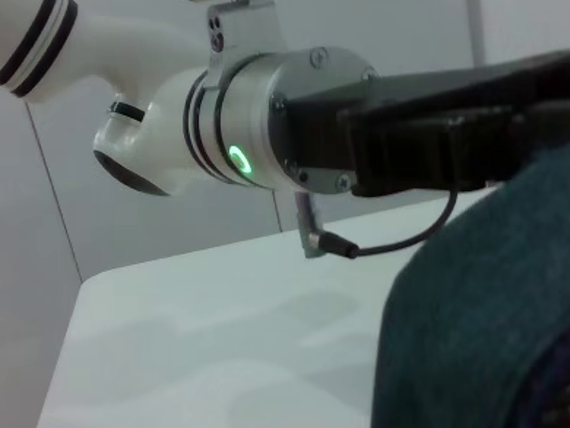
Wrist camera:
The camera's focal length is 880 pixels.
- the spot at pixel (12, 117) depth estimate: 1.581 metres
- 3D distance between the spot at pixel (383, 59) and the spot at pixel (266, 216): 0.361 metres
- estimated depth of the spot at pixel (383, 59): 1.508 metres
- greater camera distance (the spot at pixel (212, 367), the spot at pixel (266, 216)): the spot at pixel (266, 216)
- farther object (the spot at pixel (548, 0) | the spot at pixel (326, 298)): the spot at pixel (548, 0)
- sensor-to-spot at pixel (222, 326) distance: 0.632 metres
